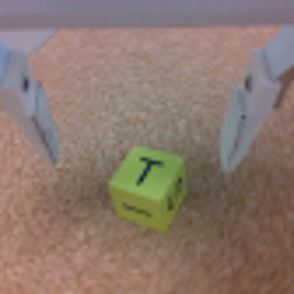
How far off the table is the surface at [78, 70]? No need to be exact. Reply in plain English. It's 0 in up.
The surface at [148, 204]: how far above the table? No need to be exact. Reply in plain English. It's 1 in up.
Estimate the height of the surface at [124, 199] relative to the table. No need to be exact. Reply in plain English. Its height is 1 in.
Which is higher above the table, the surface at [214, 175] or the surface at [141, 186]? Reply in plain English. It's the surface at [141, 186].
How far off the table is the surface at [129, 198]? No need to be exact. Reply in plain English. Its height is 1 in.
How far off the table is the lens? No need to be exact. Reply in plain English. It's 8 in up.
